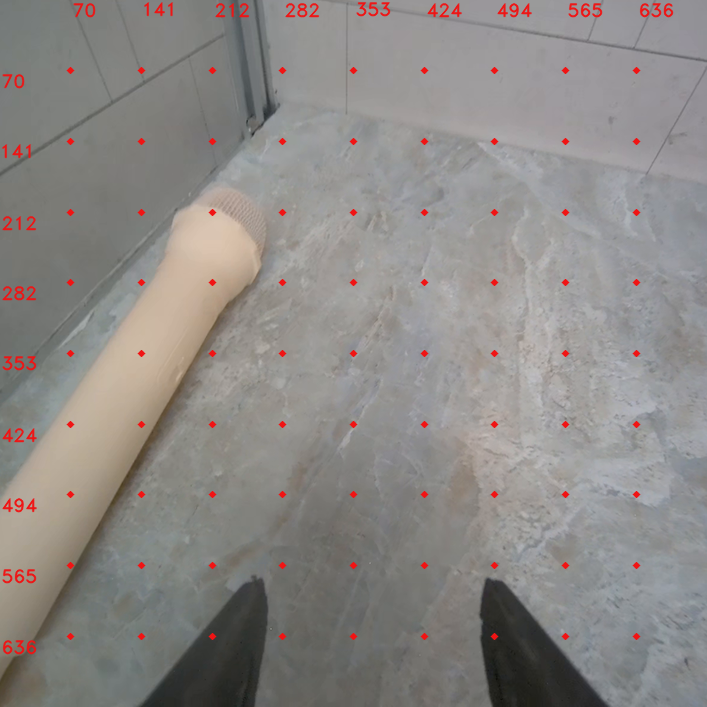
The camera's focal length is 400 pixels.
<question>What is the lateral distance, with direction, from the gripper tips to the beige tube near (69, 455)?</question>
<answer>left 11.2 centimeters</answer>
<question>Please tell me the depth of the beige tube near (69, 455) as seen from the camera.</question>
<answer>15.0 centimeters</answer>
